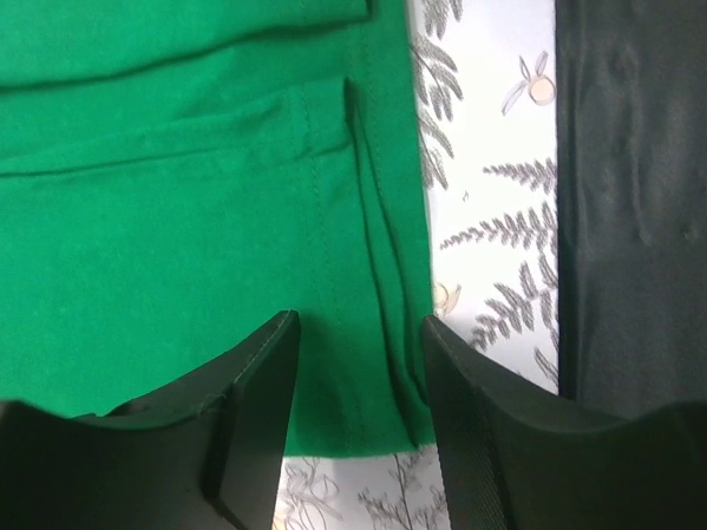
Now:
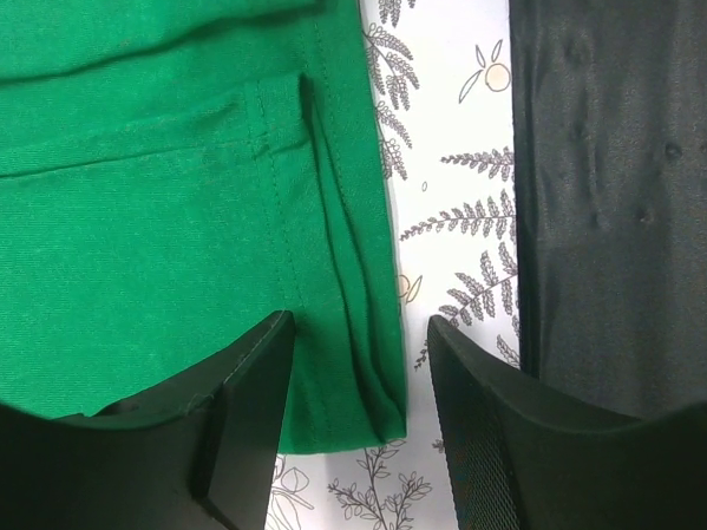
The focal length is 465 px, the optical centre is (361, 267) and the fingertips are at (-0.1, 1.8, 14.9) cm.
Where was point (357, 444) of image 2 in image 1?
[390, 451]
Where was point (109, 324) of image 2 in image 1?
[145, 321]
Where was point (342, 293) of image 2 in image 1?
[378, 296]
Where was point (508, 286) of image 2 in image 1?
[548, 299]
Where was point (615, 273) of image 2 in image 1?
[658, 288]
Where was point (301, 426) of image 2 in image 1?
[336, 431]
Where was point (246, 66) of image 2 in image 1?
[292, 70]
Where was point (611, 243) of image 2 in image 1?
[654, 259]
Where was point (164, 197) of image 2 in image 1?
[205, 196]
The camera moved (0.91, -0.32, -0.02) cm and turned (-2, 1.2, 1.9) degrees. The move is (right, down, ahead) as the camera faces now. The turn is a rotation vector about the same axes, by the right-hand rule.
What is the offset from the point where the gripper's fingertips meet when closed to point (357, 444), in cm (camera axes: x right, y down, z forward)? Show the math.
In image 1: (390, 451)
Lens distortion: small
Corrected for the turn = (390, 451) rotated by (2, -1.2, -1.9) degrees = (386, 431)
Shift in x = 386 − 357 = 29 px
Pixels from centre = 386 − 361 = 25 px
Depth = (focal length × move right − pixels from centre × move ahead) ÷ shift = (465 × 0.91 − 25 × (-0.02)) ÷ 29 = (423.15 − (-0.5)) ÷ 29 = 423.65 ÷ 29 = 14.6 cm
Right of the camera = (x − centre x) × depth ÷ focal length = (357 − 361) × 14.6 ÷ 465 = -0.1 cm
Down from the camera = (y − centre y) × depth ÷ focal length = (444 − 267) × 14.6 ÷ 465 = 5.6 cm
Offset = (right, down, depth) − fingertips = (-0.1, 5.6, 14.6) − (-0.1, 1.8, 14.9) = (0.0, 3.8, -0.3) cm
Between the fingers? no
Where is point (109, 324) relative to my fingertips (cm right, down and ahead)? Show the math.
In image 1: (145, 321)
Lens distortion: small
Corrected for the turn = (145, 321) rotated by (2, -1.2, -1.9) degrees = (136, 312)
Shift in x = 136 − 109 = 27 px
Pixels from centre = 136 − 361 = -225 px
Depth = (focal length × move right − pixels from centre × move ahead) ÷ shift = (465 × 0.91 − (-225) × (-0.02)) ÷ 27 = (423.15 − 4.5) ÷ 27 = 418.65 ÷ 27 = 15.5 cm
Right of the camera = (x − centre x) × depth ÷ focal length = (109 − 361) × 15.5 ÷ 465 = -8.4 cm
Down from the camera = (y − centre y) × depth ÷ focal length = (324 − 267) × 15.5 ÷ 465 = 1.9 cm
Offset = (right, down, depth) − fingertips = (-8.4, 1.9, 15.5) − (-0.1, 1.8, 14.9) = (-8.3, 0.1, 0.6) cm
Between the fingers? no
